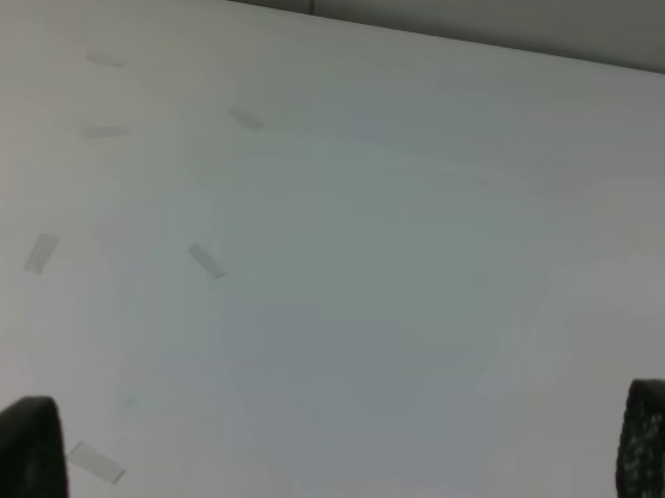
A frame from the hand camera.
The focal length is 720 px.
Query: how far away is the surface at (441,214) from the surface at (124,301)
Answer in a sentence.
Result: From the surface at (124,301) to the surface at (441,214) it is 21.7cm.
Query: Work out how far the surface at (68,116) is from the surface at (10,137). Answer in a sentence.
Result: The distance from the surface at (68,116) to the surface at (10,137) is 4.2cm.
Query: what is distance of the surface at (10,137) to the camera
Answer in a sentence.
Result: The distance from the camera to the surface at (10,137) is 48.9cm.
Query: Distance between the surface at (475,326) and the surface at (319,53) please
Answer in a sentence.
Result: The 3D distance between the surface at (475,326) and the surface at (319,53) comes to 28.8cm.
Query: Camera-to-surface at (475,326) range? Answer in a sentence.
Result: The distance between the lens and the surface at (475,326) is 43.4cm.
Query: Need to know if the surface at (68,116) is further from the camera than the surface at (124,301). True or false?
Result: True
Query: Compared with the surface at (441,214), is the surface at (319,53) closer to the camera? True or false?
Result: False
